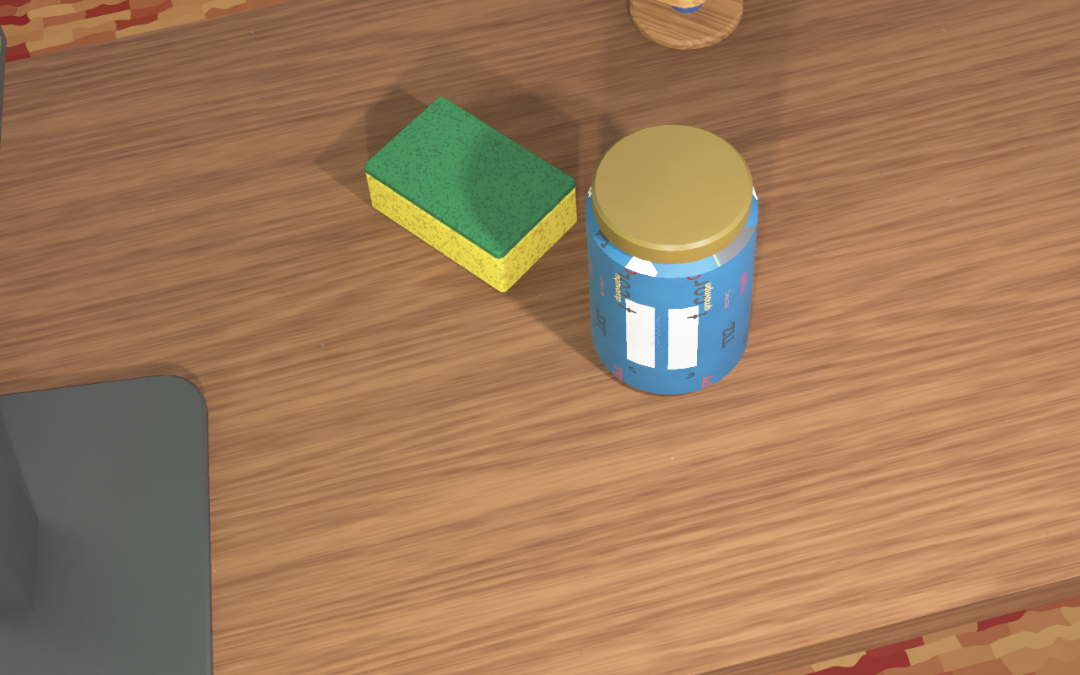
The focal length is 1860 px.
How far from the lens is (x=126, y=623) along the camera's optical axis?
0.96 meters

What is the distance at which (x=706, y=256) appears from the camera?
0.93 metres

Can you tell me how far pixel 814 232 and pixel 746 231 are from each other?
0.15 metres

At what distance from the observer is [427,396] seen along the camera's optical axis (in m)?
1.04

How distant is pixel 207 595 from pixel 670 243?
30.0 cm

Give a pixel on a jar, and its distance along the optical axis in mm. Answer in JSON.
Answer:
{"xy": [671, 257], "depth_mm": 922}

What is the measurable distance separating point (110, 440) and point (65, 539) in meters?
0.06

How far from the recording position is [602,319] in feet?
3.27

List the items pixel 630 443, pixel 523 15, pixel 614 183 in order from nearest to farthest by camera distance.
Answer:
pixel 614 183
pixel 630 443
pixel 523 15

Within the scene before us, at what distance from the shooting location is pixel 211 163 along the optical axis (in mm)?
1137

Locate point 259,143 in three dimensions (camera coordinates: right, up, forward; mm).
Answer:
(-172, 119, 1144)

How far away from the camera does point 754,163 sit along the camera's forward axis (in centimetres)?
111.6

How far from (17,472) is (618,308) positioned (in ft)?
1.11

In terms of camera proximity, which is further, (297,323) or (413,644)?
(297,323)

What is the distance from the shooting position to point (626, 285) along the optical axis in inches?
37.31

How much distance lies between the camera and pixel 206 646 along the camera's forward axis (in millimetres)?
946

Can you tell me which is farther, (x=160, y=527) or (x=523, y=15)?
(x=523, y=15)

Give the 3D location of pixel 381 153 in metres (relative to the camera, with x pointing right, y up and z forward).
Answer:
(-0.092, 0.107, 1.084)
